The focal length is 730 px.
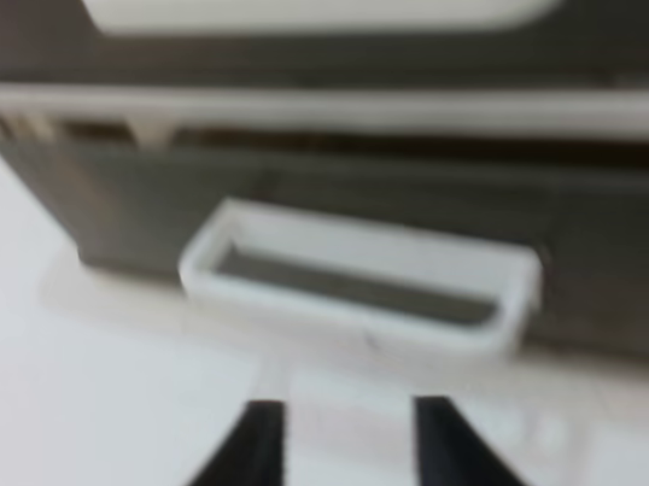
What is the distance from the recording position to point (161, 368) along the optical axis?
10.64 inches

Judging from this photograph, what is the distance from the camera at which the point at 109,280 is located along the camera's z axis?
0.306 m

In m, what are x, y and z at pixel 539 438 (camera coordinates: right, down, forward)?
(0.064, 0.058, 0.220)

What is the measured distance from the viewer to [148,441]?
9.91 inches

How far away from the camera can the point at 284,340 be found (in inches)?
10.37

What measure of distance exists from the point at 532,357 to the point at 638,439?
0.038m

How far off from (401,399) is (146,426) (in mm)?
89

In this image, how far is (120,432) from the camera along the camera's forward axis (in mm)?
257

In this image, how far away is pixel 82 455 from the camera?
10.04 inches

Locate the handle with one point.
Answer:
[356, 279]

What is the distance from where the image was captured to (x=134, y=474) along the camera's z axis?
0.245 metres

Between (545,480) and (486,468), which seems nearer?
(486,468)

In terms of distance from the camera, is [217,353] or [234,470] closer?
[234,470]

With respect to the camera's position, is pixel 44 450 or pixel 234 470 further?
pixel 44 450

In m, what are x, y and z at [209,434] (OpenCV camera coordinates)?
(-0.039, 0.064, 0.248)

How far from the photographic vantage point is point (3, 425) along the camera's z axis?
272 millimetres

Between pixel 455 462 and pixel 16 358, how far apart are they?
242 mm

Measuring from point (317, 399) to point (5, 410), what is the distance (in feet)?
0.396
